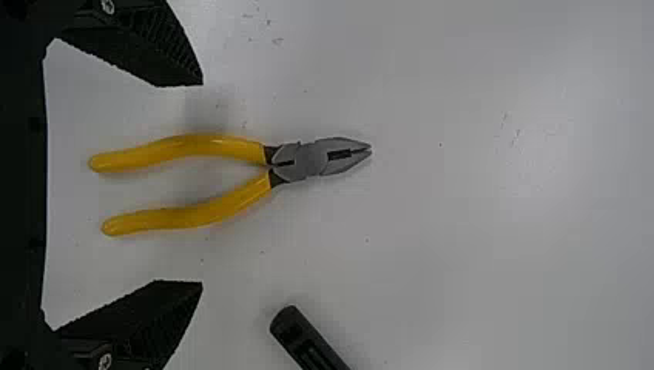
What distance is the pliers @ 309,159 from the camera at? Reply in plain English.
Looks like 19.6 cm.
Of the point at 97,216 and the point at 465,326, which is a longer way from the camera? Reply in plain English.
The point at 465,326.
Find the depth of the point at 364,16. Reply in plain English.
I'd estimate 20.7 cm.
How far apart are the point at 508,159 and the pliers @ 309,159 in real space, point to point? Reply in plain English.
About 13.4 cm, straight-line.
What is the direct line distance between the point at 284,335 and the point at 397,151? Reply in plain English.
About 13.1 cm.
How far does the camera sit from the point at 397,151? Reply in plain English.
Somewhere near 21.3 cm.
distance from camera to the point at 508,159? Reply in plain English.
Depth: 22.3 cm.
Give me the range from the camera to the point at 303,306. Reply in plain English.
Somewhere near 21.0 cm.
